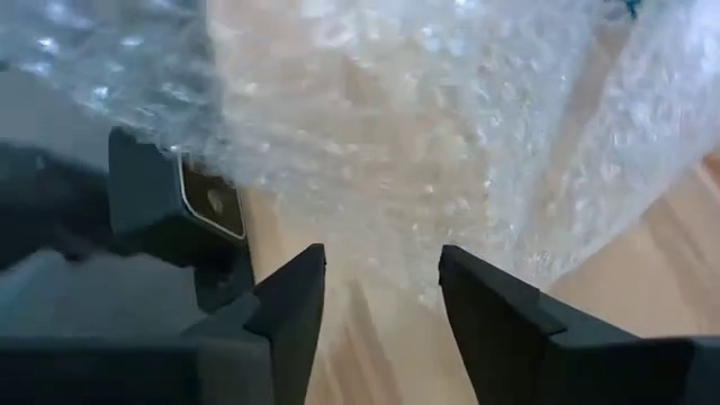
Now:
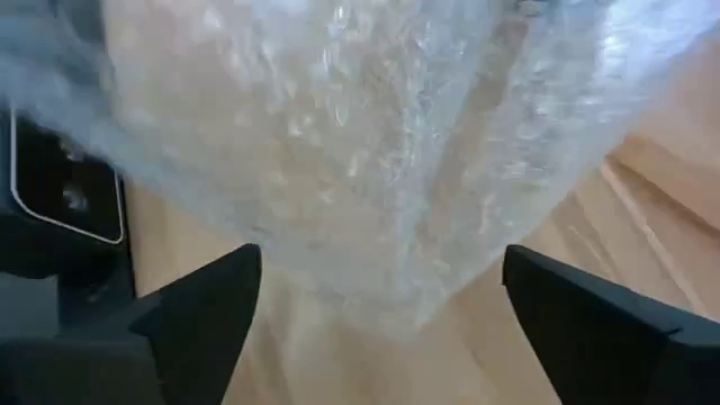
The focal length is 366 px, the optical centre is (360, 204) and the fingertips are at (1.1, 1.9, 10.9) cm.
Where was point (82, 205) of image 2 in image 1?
[219, 208]
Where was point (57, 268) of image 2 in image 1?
[200, 258]
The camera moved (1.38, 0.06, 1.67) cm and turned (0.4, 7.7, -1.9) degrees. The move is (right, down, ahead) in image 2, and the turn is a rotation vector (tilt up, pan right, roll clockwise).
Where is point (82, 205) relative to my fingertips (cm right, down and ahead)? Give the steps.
In image 1: (219, 208)
Lens distortion: small
Without the rotation = (219, 208) rotated by (-0.4, -7.7, 1.9) degrees = (159, 205)
Disparity in x = 159 − 82 = 77 px
Pixels from centre = 159 − 360 = -201 px
Depth = (focal length × move right − pixels from centre × move ahead) / disparity = (366 × 1.38 − (-201) × 1.67) / 77 = (505.08 − (-335.67)) / 77 = 840.75 / 77 = 10.9 cm
Right of the camera = (x − centre x) × depth / focal length = (82 − 360) × 10.9 / 366 = -8.3 cm
Down from the camera = (y − centre y) × depth / focal length = (205 − 204) × 10.9 / 366 = 0.0 cm
From the fingertips = (right, down, depth) − fingertips = (-8.3, 0.0, 10.9) − (1.1, 1.9, 10.9) = (-9.4, -1.9, 0.0) cm
Between the fingers? no
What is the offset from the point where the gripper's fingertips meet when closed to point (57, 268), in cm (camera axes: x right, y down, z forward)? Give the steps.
In image 1: (200, 258)
Lens distortion: small
Without the rotation = (200, 258) rotated by (-0.4, -7.7, 1.9) degrees = (135, 258)
Disparity in x = 135 − 57 = 78 px
Pixels from centre = 135 − 360 = -225 px
Depth = (focal length × move right − pixels from centre × move ahead) / disparity = (366 × 1.38 − (-225) × 1.67) / 78 = (505.08 − (-375.75)) / 78 = 880.83 / 78 = 11.3 cm
Right of the camera = (x − centre x) × depth / focal length = (57 − 360) × 11.3 / 366 = -9.4 cm
Down from the camera = (y − centre y) × depth / focal length = (268 − 204) × 11.3 / 366 = 2.0 cm
From the fingertips = (right, down, depth) − fingertips = (-9.4, 2.0, 11.3) − (1.1, 1.9, 10.9) = (-10.5, 0.1, 0.4) cm
Between the fingers? no
